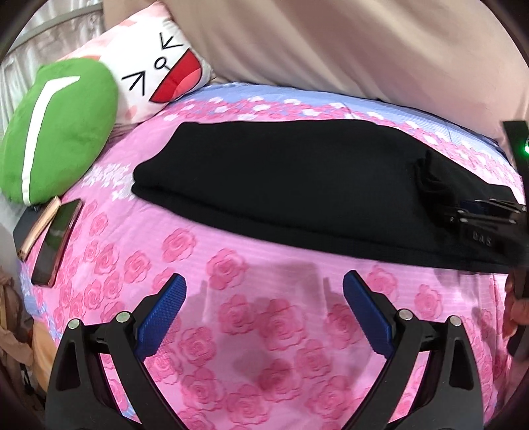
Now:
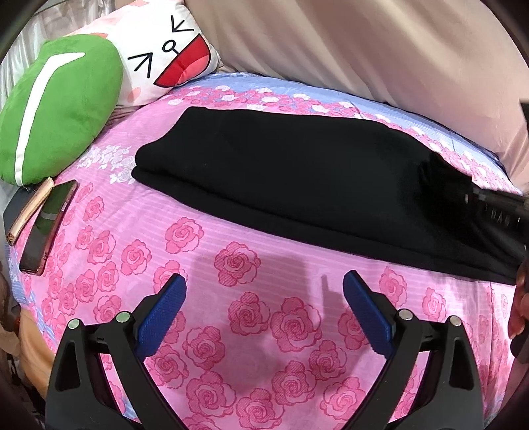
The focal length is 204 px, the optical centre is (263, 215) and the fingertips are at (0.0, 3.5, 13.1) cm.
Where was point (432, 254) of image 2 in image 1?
[427, 250]
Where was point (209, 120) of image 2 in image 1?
[201, 134]
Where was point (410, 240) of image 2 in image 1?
[401, 237]
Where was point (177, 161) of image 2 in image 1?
[170, 176]
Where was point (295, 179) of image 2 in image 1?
[281, 185]
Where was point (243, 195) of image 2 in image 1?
[231, 205]
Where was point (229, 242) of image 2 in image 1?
[220, 249]
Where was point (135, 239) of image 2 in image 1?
[136, 251]
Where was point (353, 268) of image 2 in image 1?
[349, 268]
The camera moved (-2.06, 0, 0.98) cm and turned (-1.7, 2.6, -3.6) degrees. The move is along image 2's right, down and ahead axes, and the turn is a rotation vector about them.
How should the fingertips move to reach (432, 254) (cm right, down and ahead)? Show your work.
Same point in image 1: (427, 250)
Lens distortion: too large to triangulate
Estimated depth ≈ 15.3 cm
Right of the camera ≈ 17.5 cm
Down from the camera ≈ 4.1 cm
Offset = (right, down, depth) − fingertips = (17.5, 4.1, 15.3) − (0.0, 3.5, 13.1) = (17.5, 0.6, 2.2) cm
Would the fingertips close on that exact spot? no
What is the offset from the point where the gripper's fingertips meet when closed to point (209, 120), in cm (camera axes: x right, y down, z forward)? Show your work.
Same point in image 1: (201, 134)
Lens distortion: large, but it has little effect on this depth
Without the rotation = (201, 134) rotated by (1.7, -2.6, 3.6) degrees = (195, 122)
Shift in x = 195 − 209 = -14 px
Pixels from centre = 195 − 263 = -68 px
Depth = (focal length × move right − pixels from centre × move ahead) ÷ shift = (204 × (-2.06) − (-68) × 0.98) ÷ (-14) = (-420.24 − (-66.64)) ÷ (-14) = -353.6 ÷ (-14) = 25.3 cm
Right of the camera ≈ -7.4 cm
Down from the camera ≈ -13.1 cm
Offset = (right, down, depth) − fingertips = (-7.4, -13.1, 25.3) − (0.0, 3.5, 13.1) = (-7.4, -16.6, 12.2) cm
Would the fingertips close on that exact spot? no
